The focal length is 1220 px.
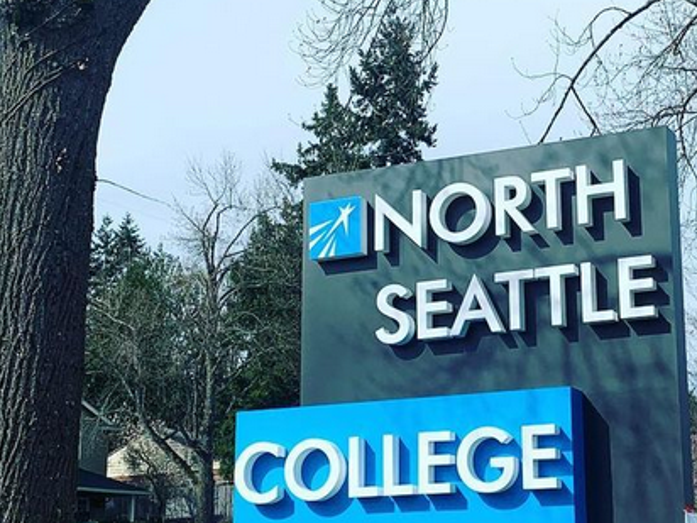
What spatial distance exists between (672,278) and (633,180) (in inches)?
28.1

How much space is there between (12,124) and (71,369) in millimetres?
1030

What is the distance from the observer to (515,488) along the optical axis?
24.5ft

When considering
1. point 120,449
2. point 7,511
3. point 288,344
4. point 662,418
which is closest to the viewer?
point 7,511

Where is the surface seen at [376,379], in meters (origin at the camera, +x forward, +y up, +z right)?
(8.45, -0.82, 0.19)

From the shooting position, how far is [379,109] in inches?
1471

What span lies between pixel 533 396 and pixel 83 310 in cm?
342

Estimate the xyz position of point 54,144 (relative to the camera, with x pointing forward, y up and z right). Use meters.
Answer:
(5.03, 0.46, -1.16)

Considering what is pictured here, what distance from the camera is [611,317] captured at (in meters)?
7.64

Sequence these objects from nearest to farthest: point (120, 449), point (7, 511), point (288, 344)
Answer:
1. point (7, 511)
2. point (288, 344)
3. point (120, 449)

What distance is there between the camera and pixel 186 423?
41.3 meters

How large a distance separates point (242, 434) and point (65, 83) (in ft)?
13.0

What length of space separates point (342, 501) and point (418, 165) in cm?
241

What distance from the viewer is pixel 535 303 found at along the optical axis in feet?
26.2

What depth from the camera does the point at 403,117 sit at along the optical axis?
1540 inches

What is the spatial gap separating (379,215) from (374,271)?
1.32 feet

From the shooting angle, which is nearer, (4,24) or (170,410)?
(4,24)

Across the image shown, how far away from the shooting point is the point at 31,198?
494 centimetres

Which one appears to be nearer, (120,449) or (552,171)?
(552,171)

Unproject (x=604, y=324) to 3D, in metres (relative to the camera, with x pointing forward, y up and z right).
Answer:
(7.71, -0.40, 1.64)

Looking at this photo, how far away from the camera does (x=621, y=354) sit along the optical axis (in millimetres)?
7604

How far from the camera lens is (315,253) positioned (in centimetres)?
896

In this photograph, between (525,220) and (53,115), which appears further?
(525,220)
